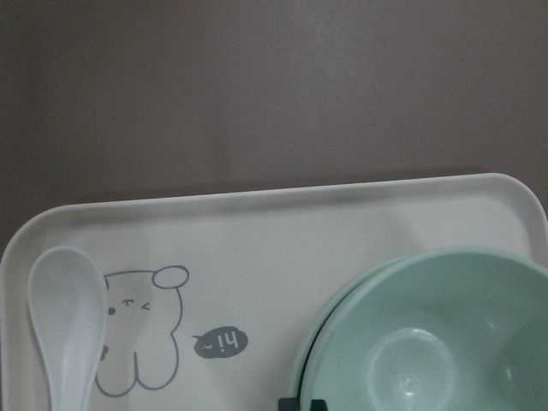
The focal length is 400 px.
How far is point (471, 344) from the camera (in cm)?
19.9
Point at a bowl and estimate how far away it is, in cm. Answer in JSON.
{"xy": [442, 330], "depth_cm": 20.1}
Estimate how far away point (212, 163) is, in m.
0.23
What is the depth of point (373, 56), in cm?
25.7
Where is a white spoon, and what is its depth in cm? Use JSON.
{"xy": [67, 288], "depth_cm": 19.4}
